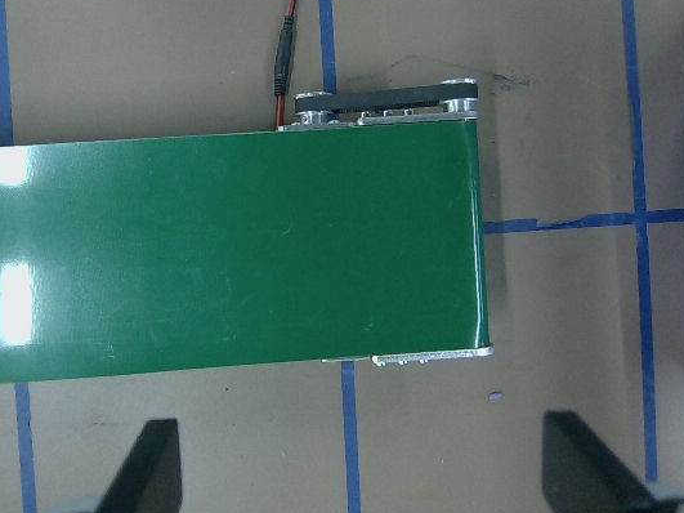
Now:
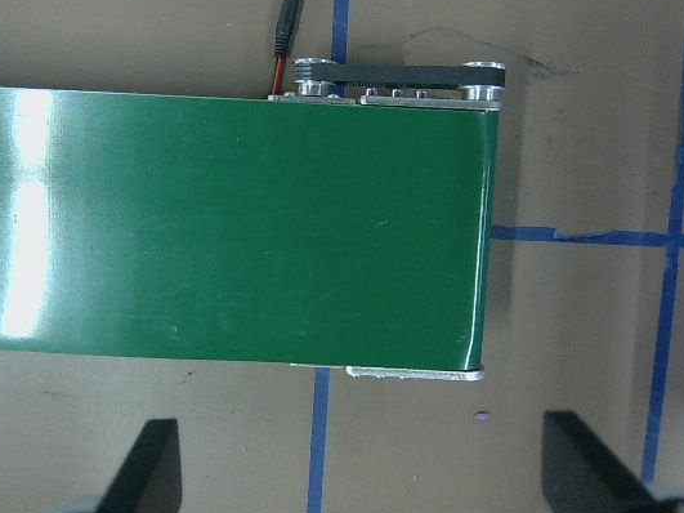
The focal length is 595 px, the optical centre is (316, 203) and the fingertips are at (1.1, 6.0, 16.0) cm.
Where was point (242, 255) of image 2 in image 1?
[261, 269]
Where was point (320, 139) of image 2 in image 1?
[324, 159]
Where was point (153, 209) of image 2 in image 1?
[169, 237]
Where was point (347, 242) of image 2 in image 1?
[356, 247]
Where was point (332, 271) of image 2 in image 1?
[346, 273]
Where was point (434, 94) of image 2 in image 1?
[420, 111]
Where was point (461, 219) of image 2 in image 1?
[456, 215]
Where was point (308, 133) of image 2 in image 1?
[314, 155]
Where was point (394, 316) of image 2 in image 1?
[408, 306]
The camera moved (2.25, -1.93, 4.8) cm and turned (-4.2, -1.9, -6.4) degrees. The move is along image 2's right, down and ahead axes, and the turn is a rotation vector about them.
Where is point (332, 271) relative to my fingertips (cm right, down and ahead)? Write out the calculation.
Same point in image 1: (346, 273)
Lens distortion: small
Corrected for the turn = (346, 273) rotated by (4.2, 1.9, 6.4) degrees = (360, 233)
Parallax in y = 233 - 271 = -38 px
Pixels from centre = 233 - 203 = 30 px
Depth = (focal length * move down - pixels from centre * move ahead) / parallax = (595 * (-1.93) - 30 * 4.8) / (-38) = (-1148.35 - 144) / (-38) = -1292.35 / (-38) = 34.0 cm
Right of the camera = (x - centre x) * depth / focal length = (332 - 316) * 34.0 / 595 = 0.9 cm
Down from the camera = (y - centre y) * depth / focal length = (271 - 203) * 34.0 / 595 = 3.9 cm
Offset = (right, down, depth) - fingertips = (0.9, 3.9, 34.0) - (1.1, 6.0, 16.0) = (-0.2, -2.1, 18.0) cm
Between the fingers? no
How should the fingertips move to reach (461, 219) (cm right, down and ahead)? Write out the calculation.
Same point in image 1: (456, 215)
Lens distortion: small
Corrected for the turn = (456, 215) rotated by (4.2, 1.9, 6.4) degrees = (477, 188)
Parallax in y = 188 - 219 = -31 px
Pixels from centre = 188 - 203 = -15 px
Depth = (focal length * move down - pixels from centre * move ahead) / parallax = (595 * (-1.93) - (-15) * 4.8) / (-31) = (-1148.35 - (-72)) / (-31) = -1076.35 / (-31) = 34.7 cm
Right of the camera = (x - centre x) * depth / focal length = (461 - 316) * 34.7 / 595 = 8.5 cm
Down from the camera = (y - centre y) * depth / focal length = (219 - 203) * 34.7 / 595 = 0.9 cm
Offset = (right, down, depth) - fingertips = (8.5, 0.9, 34.7) - (1.1, 6.0, 16.0) = (7.4, -5.1, 18.7) cm
Between the fingers? no
